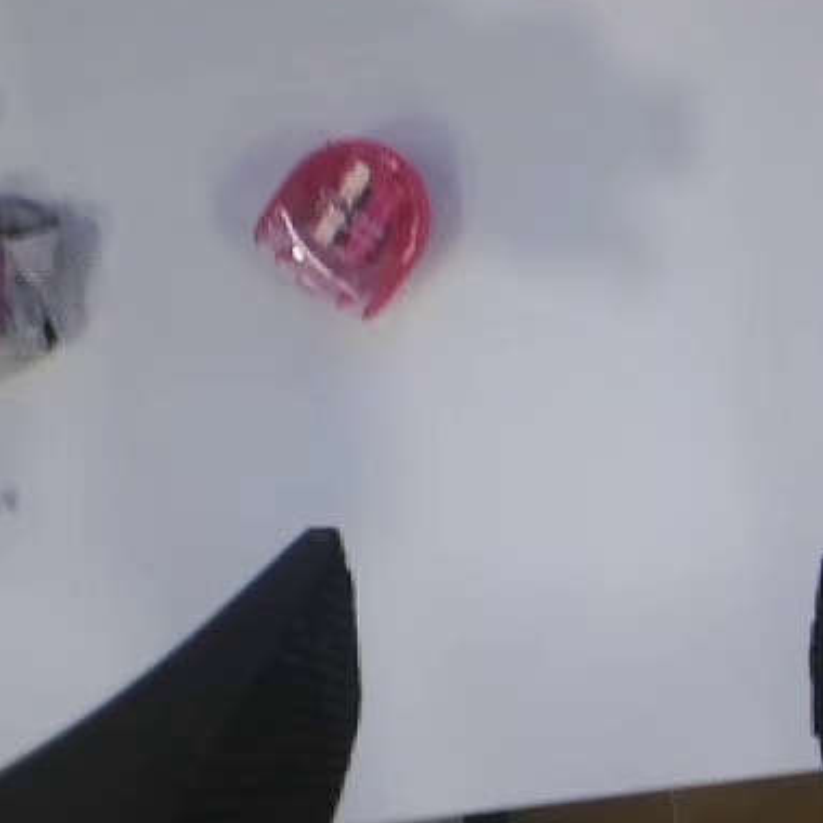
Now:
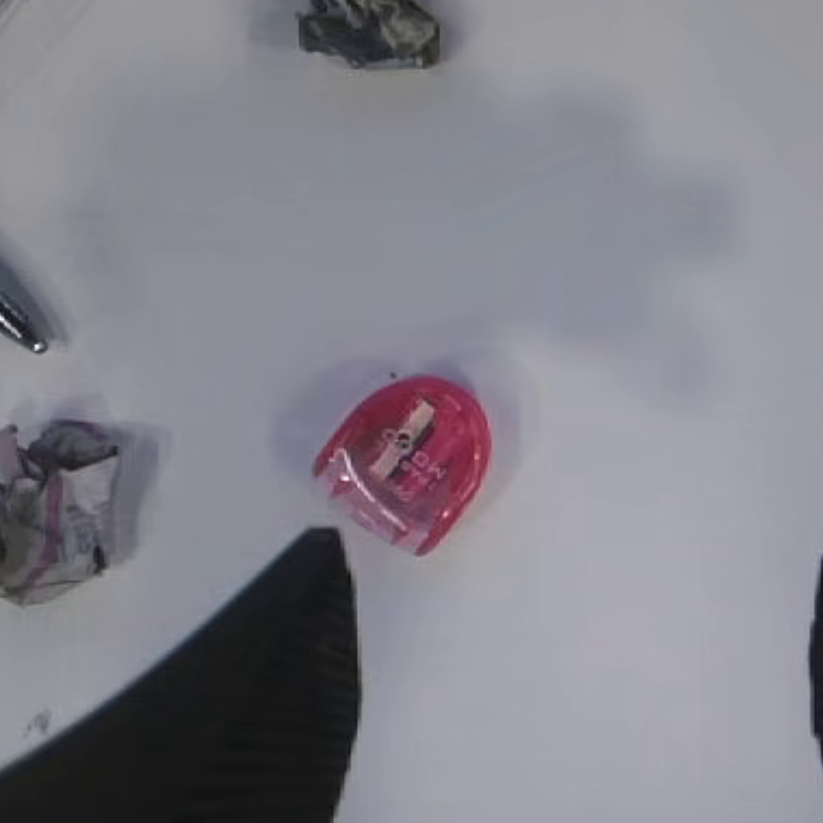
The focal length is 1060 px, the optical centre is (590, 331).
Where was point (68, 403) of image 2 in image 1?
[5, 179]
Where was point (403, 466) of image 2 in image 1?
[345, 230]
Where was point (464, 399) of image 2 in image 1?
[399, 159]
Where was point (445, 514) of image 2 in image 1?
[389, 278]
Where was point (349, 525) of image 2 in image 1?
[293, 293]
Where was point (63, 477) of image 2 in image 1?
[6, 249]
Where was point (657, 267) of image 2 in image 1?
[591, 26]
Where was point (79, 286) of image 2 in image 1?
[3, 60]
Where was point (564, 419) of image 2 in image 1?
[503, 184]
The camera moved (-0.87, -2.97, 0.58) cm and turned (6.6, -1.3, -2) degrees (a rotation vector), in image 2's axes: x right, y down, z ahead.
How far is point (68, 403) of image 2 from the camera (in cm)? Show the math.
Match in image 1: (5, 179)
Lens distortion: small
With the camera's turn undone = (5, 179) rotated by (-6.6, 1.3, 2) degrees = (45, 284)
Disparity in y = 284 - 403 = -119 px
Pixels from centre = 284 - 331 = -47 px
Depth = (focal length · move down - pixels from centre · move ahead) / disparity = (1060 · (-2.97) - (-47) · 0.58) / (-119) = (-3148.2 - (-27.26)) / (-119) = -3120.94 / (-119) = 26.2 cm
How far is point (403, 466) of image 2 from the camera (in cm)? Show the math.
Match in image 1: (345, 230)
Lens distortion: small
With the camera's turn undone = (345, 230) rotated by (-6.6, 1.3, 2) degrees = (373, 345)
Disparity in y = 345 - 466 = -121 px
Pixels from centre = 345 - 331 = 14 px
Depth = (focal length · move down - pixels from centre · move ahead) / disparity = (1060 · (-2.97) - 14 · 0.58) / (-121) = (-3148.2 - 8.12) / (-121) = -3156.32 / (-121) = 26.1 cm
